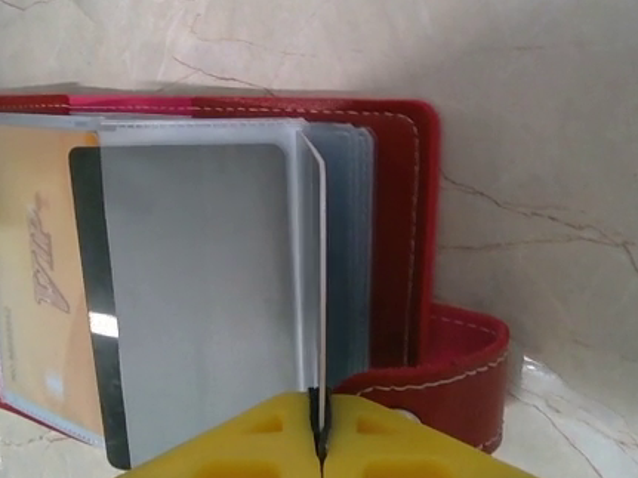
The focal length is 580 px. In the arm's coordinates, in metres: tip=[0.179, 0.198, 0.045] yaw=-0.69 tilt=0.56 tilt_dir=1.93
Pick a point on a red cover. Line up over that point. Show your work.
Red cover: at (424, 332)
Where the gripper would land: (394, 352)
Offset right in the picture ≈ 0.005 m
Offset up in the picture ≈ 0.004 m
Picture right, in the arm's axes = (cos(yaw), sin(yaw)) = (cos(-0.69), sin(-0.69)) = (0.771, -0.637)
Picture up, in the arm's axes = (-sin(yaw), cos(yaw)) = (0.637, 0.771)
Move = offset right * picture right + offset up * picture up = 0.005 * (0.771, -0.637) + 0.004 * (0.637, 0.771) = (0.006, 0.000) m
Target = tip + move = (0.179, 0.198) + (0.006, 0.000) = (0.185, 0.198) m
Length of the move = sqrt(0.006^2 + 0.000^2) = 0.006 m
Lined up to begin with (within 0.02 m)? 0.006 < 0.02, so yes
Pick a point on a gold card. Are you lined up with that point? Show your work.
Gold card: at (34, 273)
Where the gripper would land: (394, 352)
Offset right in the picture ≈ -0.108 m
Offset up in the picture ≈ 0.003 m
Picture right, in the arm's axes = (cos(yaw), sin(yaw)) = (cos(-0.69), sin(-0.69)) = (0.771, -0.637)
Picture up, in the arm's axes = (-sin(yaw), cos(yaw)) = (0.637, 0.771)
Move = offset right * picture right + offset up * picture up = -0.108 * (0.771, -0.637) + 0.003 * (0.637, 0.771) = (-0.081, 0.071) m
Target = tip + move = (0.179, 0.198) + (-0.081, 0.071) = (0.098, 0.269) m
Length of the move = sqrt((-0.081)^2 + 0.071^2) = 0.108 m
Lined up (within 0.02 m)? 0.108 >= 0.02, so no
